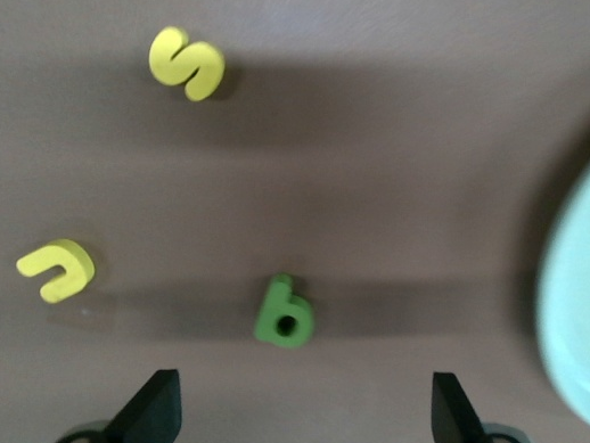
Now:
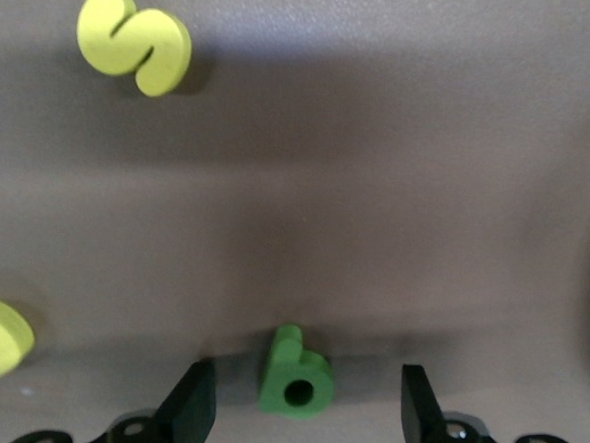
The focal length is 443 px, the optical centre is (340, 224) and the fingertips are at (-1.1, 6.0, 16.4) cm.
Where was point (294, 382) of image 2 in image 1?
[283, 317]
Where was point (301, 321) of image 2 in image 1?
[292, 272]
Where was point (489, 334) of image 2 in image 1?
[434, 293]
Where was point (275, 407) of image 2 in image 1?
[267, 336]
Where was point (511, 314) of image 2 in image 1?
[452, 279]
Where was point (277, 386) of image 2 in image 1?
[269, 320]
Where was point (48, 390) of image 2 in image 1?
[101, 312]
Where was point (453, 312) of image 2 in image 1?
[408, 275]
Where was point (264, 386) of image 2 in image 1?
[259, 319]
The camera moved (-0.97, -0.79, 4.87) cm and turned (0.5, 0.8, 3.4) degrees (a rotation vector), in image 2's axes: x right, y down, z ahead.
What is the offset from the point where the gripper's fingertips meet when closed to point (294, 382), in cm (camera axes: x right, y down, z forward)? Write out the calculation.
Match in image 1: (283, 317)
Lens distortion: small
Corrected for the turn = (283, 317) rotated by (-0.5, -0.8, -3.4) degrees = (282, 325)
Shift in y = 325 - 382 = -57 px
Pixels from centre = 325 - 224 = 101 px
Depth = (focal length × move down - pixels from centre × move ahead) / shift = (443 × (-0.79) - 101 × 4.87) / (-57) = (-349.97 - 491.87) / (-57) = -841.84 / (-57) = 14.8 cm
Right of the camera = (x - centre x) × depth / focal length = (294 - 340) × 14.8 / 443 = -1.5 cm
Down from the camera = (y - centre y) × depth / focal length = (382 - 224) × 14.8 / 443 = 5.3 cm
Offset = (right, down, depth) - fingertips = (-1.5, 5.3, 14.8) - (-1.1, 6.0, 16.4) = (-0.4, -0.7, -1.6) cm
If I closed now, would that point be between the fingertips? yes
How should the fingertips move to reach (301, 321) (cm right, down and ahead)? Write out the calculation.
Match in image 1: (292, 272)
Lens distortion: small
Corrected for the turn = (292, 272) rotated by (-0.5, -0.8, -3.4) degrees = (289, 279)
Shift in y = 279 - 321 = -42 px
Pixels from centre = 279 - 224 = 55 px
Depth = (focal length × move down - pixels from centre × move ahead) / shift = (443 × (-0.79) - 55 × 4.87) / (-42) = (-349.97 - 267.85) / (-42) = -617.82 / (-42) = 14.7 cm
Right of the camera = (x - centre x) × depth / focal length = (301 - 340) × 14.7 / 443 = -1.3 cm
Down from the camera = (y - centre y) × depth / focal length = (321 - 224) × 14.7 / 443 = 3.2 cm
Offset = (right, down, depth) - fingertips = (-1.3, 3.2, 14.7) - (-1.1, 6.0, 16.4) = (-0.2, -2.8, -1.7) cm
If I closed now, would that point be between the fingertips? no
